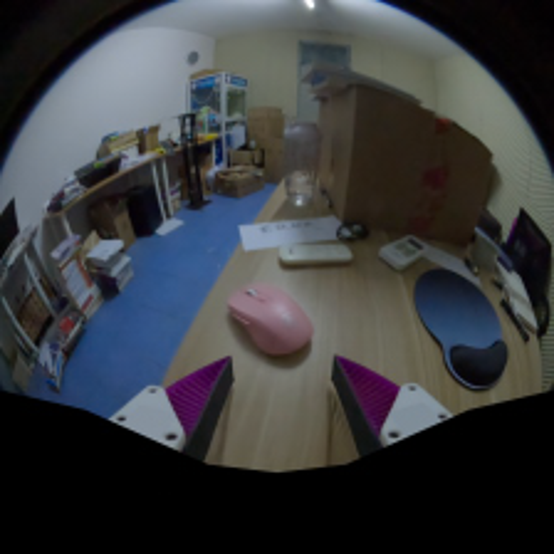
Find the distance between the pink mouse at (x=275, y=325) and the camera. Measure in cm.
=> 22 cm from the camera.
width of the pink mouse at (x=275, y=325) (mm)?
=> Around 60 mm, I'd say.
